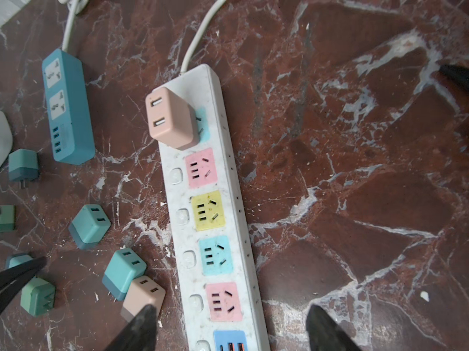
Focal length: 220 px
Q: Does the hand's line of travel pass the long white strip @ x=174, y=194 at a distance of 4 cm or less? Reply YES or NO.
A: NO
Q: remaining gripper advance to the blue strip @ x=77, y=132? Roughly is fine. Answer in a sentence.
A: The approach depth from the fingertips to the blue strip @ x=77, y=132 is about 26 cm.
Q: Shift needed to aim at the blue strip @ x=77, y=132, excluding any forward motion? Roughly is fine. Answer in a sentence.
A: To line the gripper up with the blue strip @ x=77, y=132, it should move 22 cm left and 2 cm up.
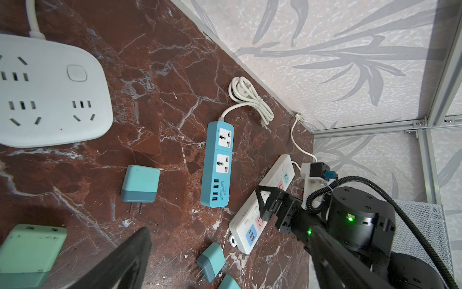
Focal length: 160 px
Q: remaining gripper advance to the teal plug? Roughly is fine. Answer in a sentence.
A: The approach depth from the fingertips to the teal plug is about 12 cm.
